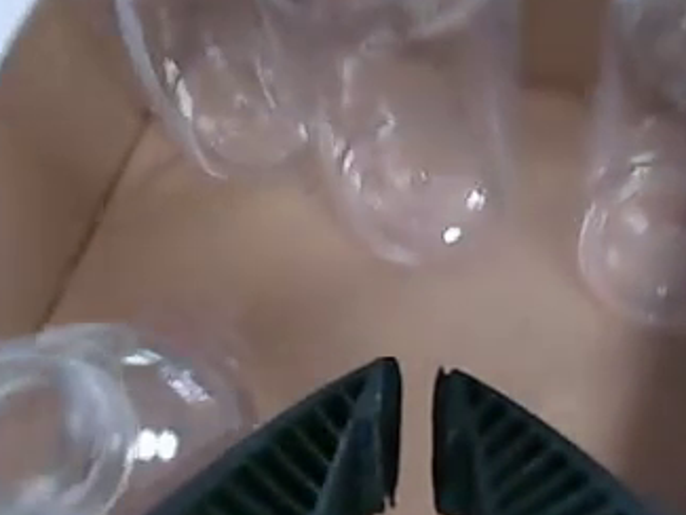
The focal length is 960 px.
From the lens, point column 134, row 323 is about 0.224m away.
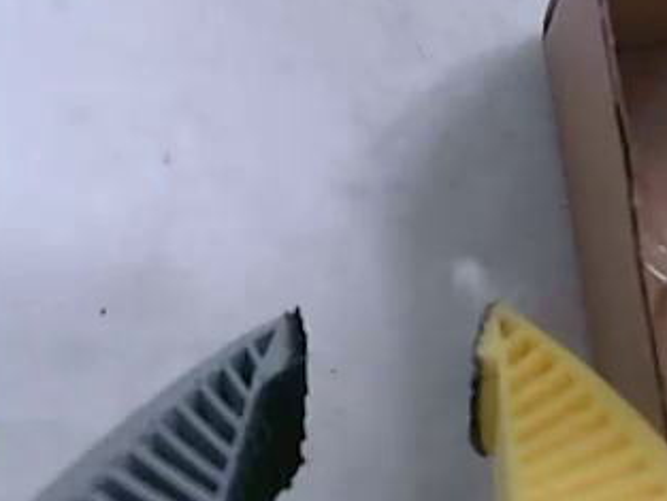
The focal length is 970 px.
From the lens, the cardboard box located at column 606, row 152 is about 0.114m away.
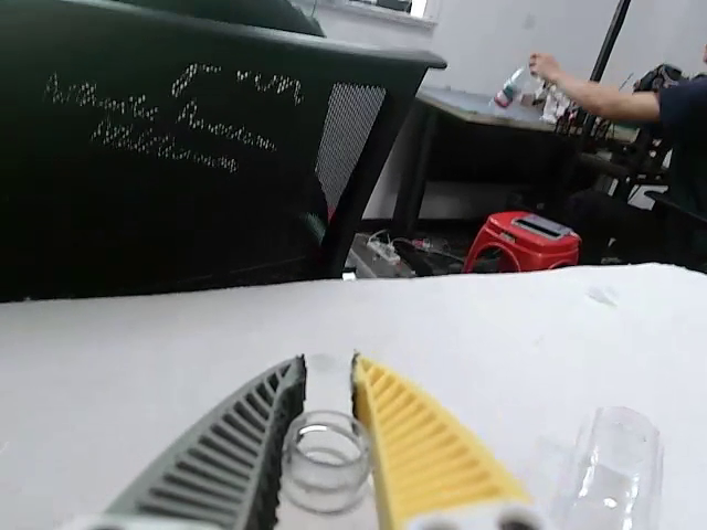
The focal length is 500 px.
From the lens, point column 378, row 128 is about 0.447m away.
